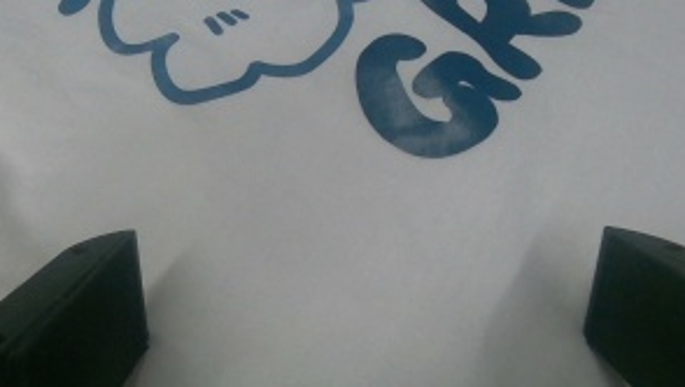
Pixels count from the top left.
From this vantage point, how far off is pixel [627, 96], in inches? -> 5.3 inches
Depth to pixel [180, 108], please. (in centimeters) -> 11.6 centimeters
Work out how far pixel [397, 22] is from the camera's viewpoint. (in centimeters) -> 14.5 centimeters
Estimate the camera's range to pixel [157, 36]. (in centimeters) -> 13.9 centimeters
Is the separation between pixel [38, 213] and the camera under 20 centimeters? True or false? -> True
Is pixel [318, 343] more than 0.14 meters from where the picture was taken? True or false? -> False
